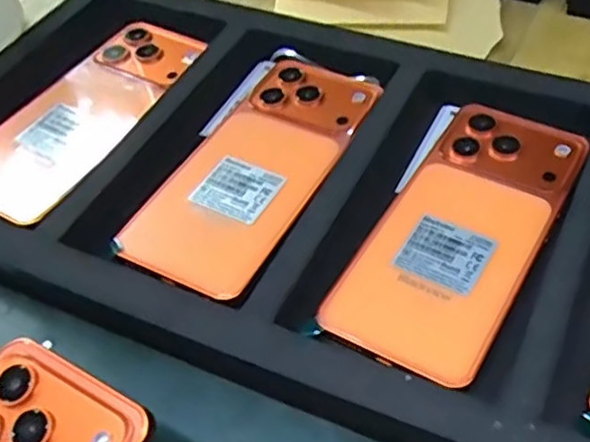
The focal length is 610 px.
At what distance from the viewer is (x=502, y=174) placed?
1.006ft

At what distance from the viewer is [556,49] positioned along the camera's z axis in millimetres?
394

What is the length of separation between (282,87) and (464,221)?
145 mm

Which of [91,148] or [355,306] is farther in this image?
[91,148]

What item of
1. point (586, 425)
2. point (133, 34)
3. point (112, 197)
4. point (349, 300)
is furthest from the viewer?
point (133, 34)

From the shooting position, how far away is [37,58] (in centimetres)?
43.0

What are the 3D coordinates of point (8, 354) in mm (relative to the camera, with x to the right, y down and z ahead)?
(-114, 55, 262)

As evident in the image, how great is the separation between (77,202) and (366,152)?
15.2 centimetres

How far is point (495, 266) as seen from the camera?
269mm

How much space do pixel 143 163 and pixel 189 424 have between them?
0.139 meters

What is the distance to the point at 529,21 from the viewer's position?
41.7 cm

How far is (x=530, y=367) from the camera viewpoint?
22.3 cm

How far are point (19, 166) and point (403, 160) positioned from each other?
0.221 meters

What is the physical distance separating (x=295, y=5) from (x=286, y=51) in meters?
0.093

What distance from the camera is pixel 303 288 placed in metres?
0.271

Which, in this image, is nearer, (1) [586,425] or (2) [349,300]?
(1) [586,425]

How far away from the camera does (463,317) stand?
25.4cm

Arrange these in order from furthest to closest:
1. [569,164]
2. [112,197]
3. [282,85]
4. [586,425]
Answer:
[282,85], [112,197], [569,164], [586,425]

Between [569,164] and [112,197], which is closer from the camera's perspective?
[569,164]

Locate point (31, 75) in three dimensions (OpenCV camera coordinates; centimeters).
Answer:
(-16.2, -8.9, 42.5)

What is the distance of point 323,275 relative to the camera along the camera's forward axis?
280mm

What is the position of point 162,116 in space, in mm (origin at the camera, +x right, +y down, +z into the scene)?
(-70, -56, 360)

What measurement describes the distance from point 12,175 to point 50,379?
169mm
